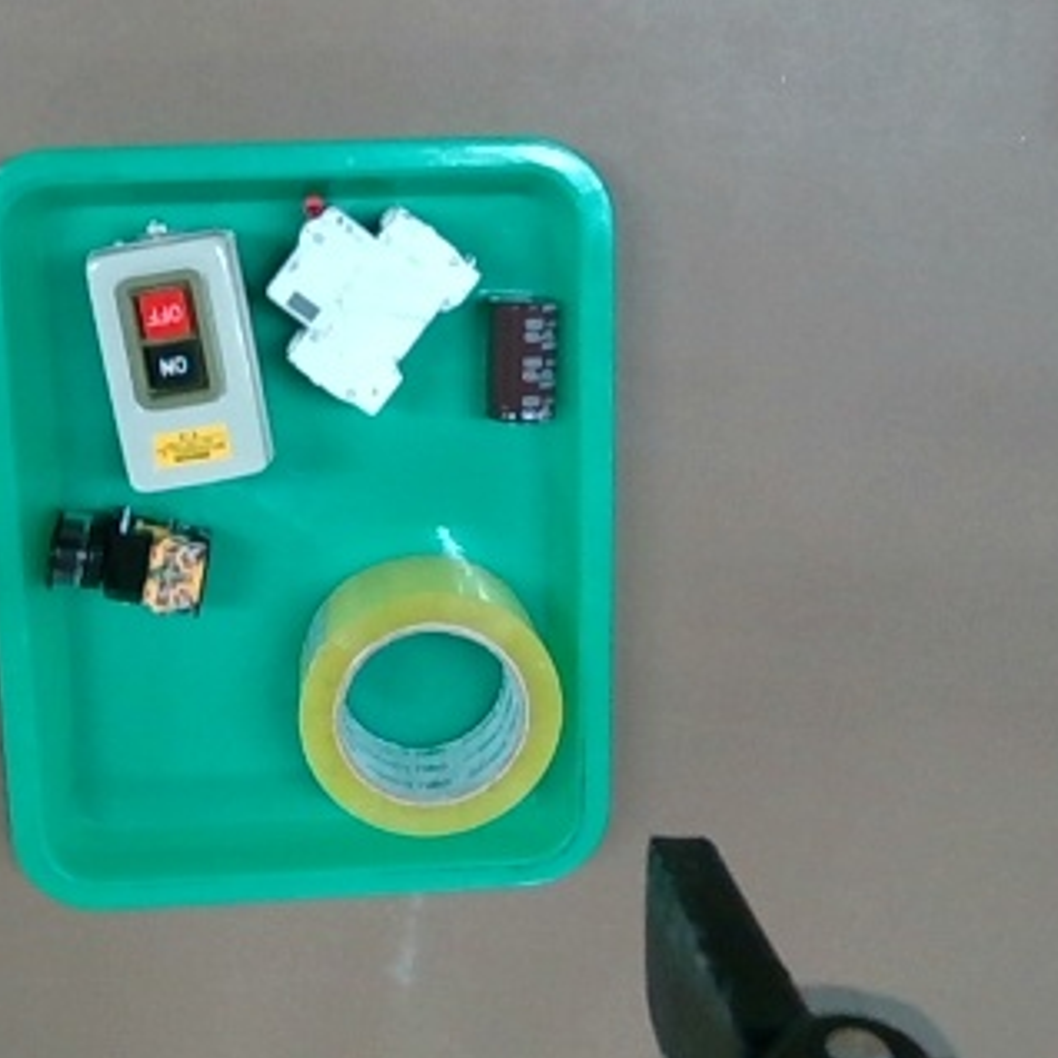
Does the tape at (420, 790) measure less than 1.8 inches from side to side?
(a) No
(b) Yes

(a)

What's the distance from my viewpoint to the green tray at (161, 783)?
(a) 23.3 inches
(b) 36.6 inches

(a)

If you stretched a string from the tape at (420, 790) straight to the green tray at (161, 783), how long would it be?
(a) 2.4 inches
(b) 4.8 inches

(b)

